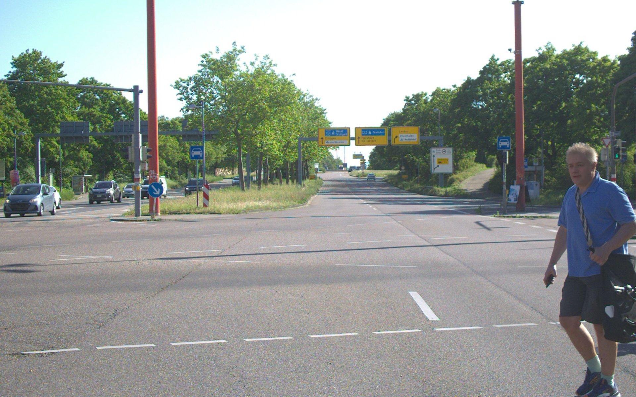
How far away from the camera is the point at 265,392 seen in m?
8.41

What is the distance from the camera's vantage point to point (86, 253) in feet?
76.6

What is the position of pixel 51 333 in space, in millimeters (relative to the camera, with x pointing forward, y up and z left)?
(11698, -1427, 2726)

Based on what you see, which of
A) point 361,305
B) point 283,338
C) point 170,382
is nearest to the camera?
point 170,382

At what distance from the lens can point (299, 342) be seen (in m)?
11.0

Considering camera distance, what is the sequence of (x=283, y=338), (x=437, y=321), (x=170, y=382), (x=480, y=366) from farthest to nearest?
(x=437, y=321) > (x=283, y=338) > (x=480, y=366) > (x=170, y=382)

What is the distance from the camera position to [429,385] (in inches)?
345

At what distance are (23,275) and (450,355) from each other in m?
9.93

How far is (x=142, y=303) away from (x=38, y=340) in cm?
313

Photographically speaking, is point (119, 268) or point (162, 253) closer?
point (119, 268)

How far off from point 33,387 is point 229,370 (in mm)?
1636

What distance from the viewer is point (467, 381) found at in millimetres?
8845

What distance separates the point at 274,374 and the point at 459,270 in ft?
33.9

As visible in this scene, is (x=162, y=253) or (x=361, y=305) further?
(x=162, y=253)

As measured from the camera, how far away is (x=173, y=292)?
15629 millimetres

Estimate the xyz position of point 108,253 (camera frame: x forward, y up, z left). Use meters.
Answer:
(23.29, -1.21, 4.25)

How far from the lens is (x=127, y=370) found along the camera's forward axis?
9.37 metres

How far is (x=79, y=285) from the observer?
1652 cm

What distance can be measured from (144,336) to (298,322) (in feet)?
6.22

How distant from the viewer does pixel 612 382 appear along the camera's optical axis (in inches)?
311

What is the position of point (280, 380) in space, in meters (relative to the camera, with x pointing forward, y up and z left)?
(8.94, -1.46, 0.28)

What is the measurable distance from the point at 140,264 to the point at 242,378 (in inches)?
459

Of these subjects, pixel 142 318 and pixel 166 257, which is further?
pixel 166 257
